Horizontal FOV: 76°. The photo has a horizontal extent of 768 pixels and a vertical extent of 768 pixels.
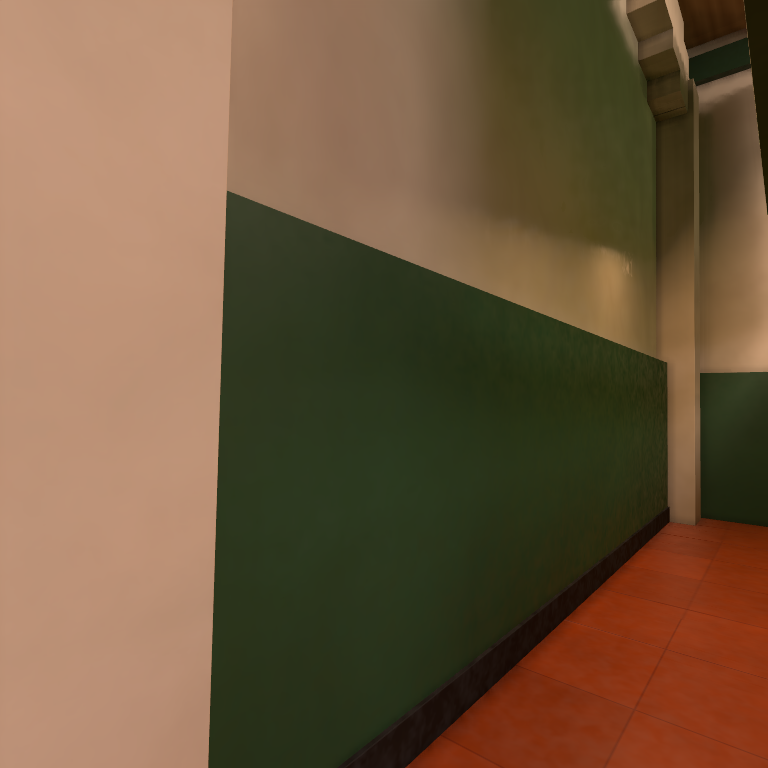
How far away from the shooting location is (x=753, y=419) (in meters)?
2.907

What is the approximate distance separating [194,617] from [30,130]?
0.419 m

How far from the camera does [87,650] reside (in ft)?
1.261

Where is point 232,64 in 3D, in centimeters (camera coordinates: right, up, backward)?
(-22.2, 46.8, -72.0)

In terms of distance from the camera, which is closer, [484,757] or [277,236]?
[277,236]

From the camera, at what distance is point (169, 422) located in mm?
437

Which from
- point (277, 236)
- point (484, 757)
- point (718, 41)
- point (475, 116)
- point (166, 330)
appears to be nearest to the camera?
point (166, 330)

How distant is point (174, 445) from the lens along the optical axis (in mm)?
440

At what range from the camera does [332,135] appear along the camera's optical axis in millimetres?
878

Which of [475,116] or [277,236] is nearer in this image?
[277,236]

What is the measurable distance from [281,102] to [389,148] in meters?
0.278

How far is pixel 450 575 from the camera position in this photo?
105.6 centimetres

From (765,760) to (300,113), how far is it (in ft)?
4.836

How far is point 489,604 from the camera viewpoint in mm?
1192

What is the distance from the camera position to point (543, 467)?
4.791ft

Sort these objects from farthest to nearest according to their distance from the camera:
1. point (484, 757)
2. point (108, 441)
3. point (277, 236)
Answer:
point (484, 757) → point (277, 236) → point (108, 441)

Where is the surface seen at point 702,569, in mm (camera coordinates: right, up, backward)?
(1342, -781, -2073)

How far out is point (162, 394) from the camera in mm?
432

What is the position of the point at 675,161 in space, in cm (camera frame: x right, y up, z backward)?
(176.7, 134.9, -298.3)

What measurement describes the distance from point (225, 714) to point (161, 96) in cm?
70.9

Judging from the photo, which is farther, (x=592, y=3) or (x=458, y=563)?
(x=592, y=3)

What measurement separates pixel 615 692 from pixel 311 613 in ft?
2.851

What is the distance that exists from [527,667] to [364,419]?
2.922 feet
